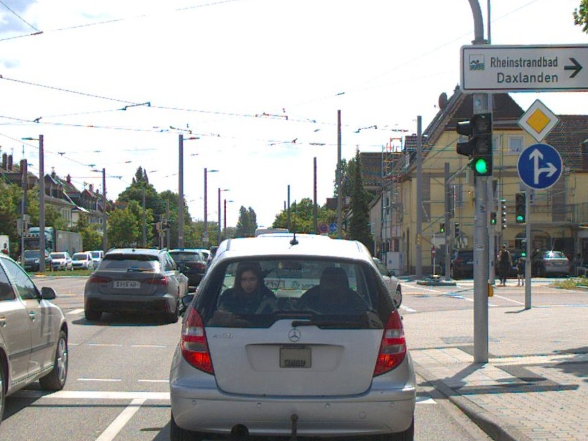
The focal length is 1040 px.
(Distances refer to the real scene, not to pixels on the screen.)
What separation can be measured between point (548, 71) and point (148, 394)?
23.1ft

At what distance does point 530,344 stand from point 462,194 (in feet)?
169

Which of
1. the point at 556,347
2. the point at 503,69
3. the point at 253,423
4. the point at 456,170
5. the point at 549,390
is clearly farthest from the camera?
the point at 456,170

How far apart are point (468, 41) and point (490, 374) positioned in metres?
4.52

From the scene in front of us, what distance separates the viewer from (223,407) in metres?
6.72

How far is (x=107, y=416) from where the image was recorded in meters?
9.25

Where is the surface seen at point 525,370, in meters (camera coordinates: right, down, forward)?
(2.80, 1.74, 12.58)

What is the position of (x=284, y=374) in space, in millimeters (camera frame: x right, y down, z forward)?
(-64, 971, 6879)

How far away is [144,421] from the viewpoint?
9067 mm

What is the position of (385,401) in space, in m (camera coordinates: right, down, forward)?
(0.60, 1.13, 6.77)

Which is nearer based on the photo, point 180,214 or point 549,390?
point 549,390

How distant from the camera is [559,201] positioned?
6678cm

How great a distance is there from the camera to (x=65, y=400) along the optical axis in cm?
1006

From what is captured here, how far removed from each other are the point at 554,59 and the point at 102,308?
35.0 feet

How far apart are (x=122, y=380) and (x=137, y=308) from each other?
9.01 m

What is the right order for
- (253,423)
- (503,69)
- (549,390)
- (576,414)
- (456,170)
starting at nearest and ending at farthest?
(253,423) → (576,414) → (549,390) → (503,69) → (456,170)

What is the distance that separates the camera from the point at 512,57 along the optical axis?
46.2 feet

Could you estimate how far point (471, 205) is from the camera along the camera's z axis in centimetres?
6667

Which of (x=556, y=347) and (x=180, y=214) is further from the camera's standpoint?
(x=180, y=214)

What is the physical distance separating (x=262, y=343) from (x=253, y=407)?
15.7 inches

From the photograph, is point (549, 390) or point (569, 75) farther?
point (569, 75)

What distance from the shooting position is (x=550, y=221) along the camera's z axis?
6597 cm

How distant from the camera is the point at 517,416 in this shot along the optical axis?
28.9 ft
